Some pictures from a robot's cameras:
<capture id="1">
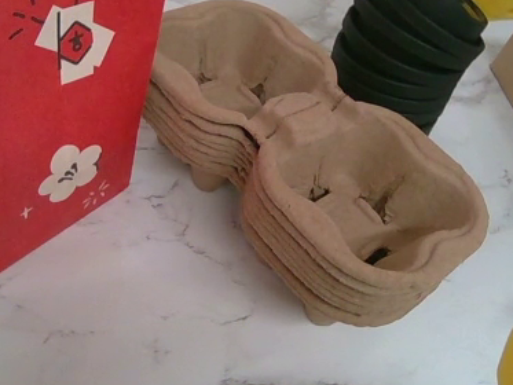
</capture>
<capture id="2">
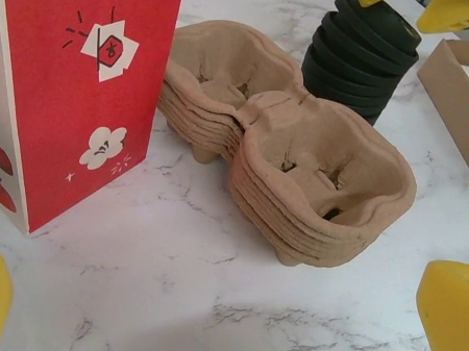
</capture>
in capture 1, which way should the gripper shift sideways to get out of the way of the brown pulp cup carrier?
left
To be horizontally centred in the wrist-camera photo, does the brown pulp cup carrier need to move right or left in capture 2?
left
